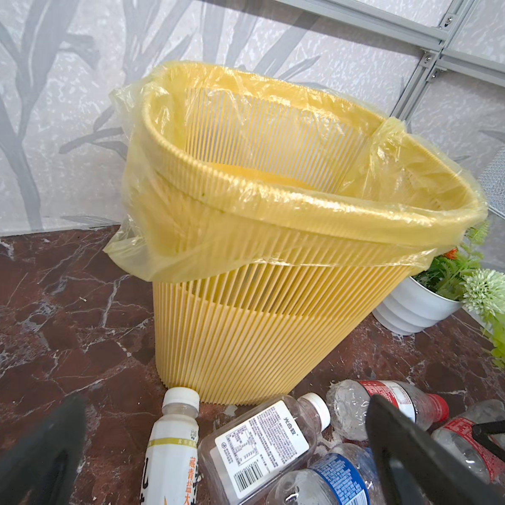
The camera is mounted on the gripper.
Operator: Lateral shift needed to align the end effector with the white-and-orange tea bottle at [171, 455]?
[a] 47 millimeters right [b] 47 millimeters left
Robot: b
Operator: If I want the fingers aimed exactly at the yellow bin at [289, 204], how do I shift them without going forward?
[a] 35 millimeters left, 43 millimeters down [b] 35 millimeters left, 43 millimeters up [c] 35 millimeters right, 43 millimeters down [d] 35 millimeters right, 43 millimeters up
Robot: d
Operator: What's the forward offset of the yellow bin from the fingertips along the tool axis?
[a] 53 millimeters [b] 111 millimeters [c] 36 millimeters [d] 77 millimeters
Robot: d
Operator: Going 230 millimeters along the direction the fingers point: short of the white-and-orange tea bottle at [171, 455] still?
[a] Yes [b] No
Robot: b
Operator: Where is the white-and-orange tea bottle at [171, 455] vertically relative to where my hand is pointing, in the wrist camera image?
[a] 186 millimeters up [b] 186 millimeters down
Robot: b
